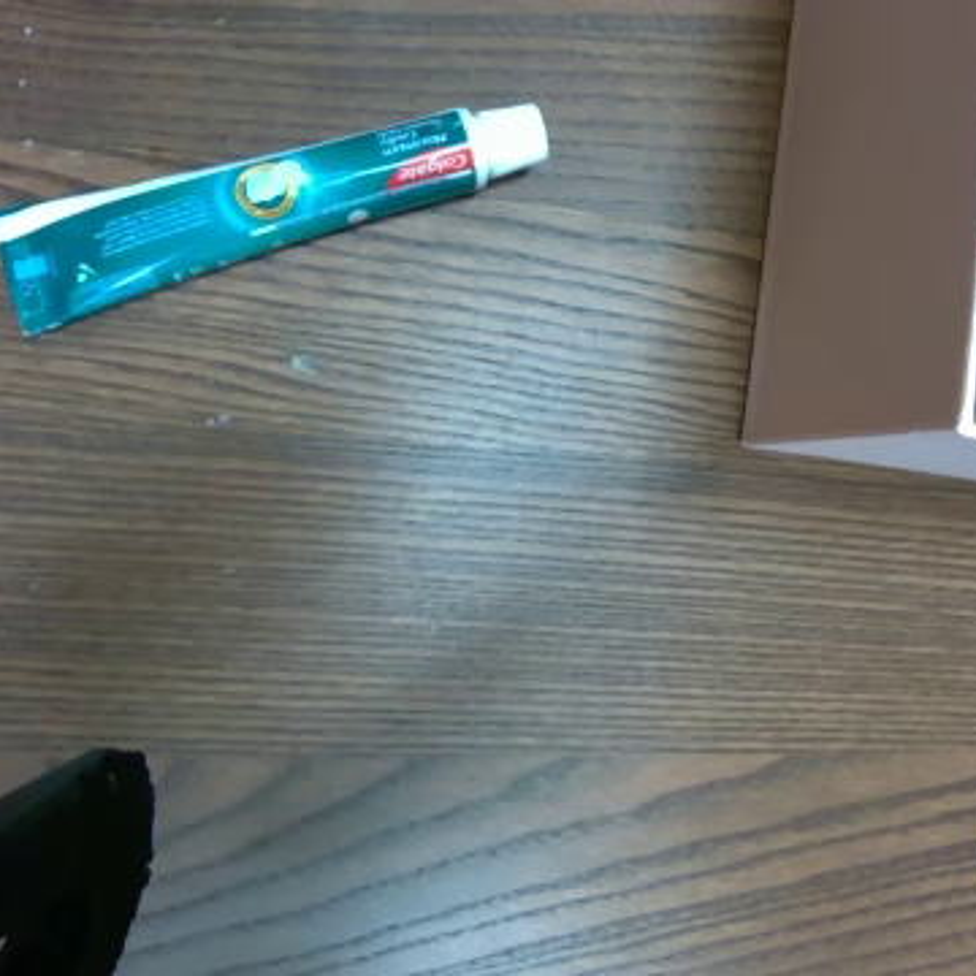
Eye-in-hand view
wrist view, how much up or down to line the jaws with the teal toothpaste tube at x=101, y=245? up by 3.0 cm
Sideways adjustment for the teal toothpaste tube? left by 11.8 cm
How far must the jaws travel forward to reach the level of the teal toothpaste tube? 15.8 cm
